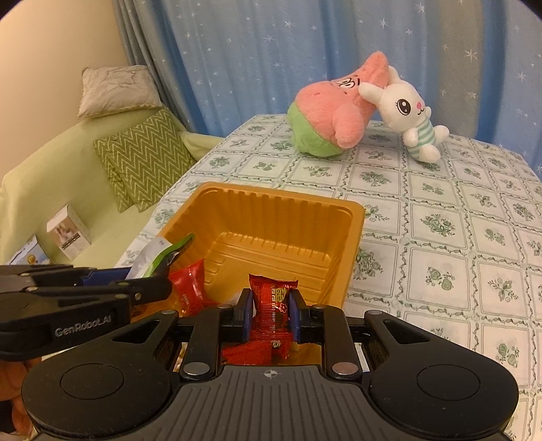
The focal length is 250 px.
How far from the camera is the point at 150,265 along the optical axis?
0.606 feet

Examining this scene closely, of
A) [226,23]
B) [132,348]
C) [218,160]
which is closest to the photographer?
[132,348]

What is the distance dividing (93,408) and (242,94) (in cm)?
110.9

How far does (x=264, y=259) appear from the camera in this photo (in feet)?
1.022

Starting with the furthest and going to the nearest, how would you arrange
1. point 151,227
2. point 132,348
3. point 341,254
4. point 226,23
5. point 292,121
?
1. point 226,23
2. point 292,121
3. point 151,227
4. point 341,254
5. point 132,348

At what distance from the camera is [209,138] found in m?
1.074

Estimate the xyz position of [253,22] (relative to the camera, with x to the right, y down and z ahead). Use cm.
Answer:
(-5.6, -73.8, 65.1)

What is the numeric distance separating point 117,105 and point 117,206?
19.43 inches

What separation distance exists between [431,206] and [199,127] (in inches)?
48.60

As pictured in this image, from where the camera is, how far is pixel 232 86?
0.947 m

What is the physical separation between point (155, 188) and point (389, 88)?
1.002 meters

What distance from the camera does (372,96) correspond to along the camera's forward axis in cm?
36.1

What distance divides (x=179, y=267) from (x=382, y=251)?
248 mm

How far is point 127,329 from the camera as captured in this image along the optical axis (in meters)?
0.072

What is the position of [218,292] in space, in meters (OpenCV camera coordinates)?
(-0.060, 0.067, 0.287)

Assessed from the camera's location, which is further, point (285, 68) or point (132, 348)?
point (285, 68)

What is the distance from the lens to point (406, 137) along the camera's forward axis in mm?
379

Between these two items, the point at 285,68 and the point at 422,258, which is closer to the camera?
the point at 422,258

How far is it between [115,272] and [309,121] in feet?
1.201

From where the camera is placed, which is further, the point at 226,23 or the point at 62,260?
the point at 62,260

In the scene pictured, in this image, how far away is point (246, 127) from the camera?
623 mm

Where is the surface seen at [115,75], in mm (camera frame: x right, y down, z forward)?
(-799, -820, 932)

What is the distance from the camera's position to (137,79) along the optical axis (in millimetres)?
985
